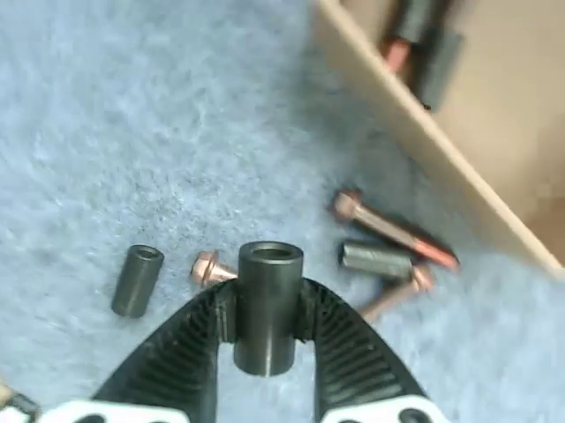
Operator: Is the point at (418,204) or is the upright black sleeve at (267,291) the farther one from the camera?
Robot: the point at (418,204)
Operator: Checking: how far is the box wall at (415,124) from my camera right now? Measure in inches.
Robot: 6.2 inches
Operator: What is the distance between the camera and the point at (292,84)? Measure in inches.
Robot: 7.7 inches
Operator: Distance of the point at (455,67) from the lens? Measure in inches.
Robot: 7.6 inches
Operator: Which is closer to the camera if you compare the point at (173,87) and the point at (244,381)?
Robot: the point at (173,87)
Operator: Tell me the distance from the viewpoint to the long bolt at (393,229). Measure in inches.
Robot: 7.9 inches
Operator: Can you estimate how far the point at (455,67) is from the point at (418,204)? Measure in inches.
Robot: 2.7 inches
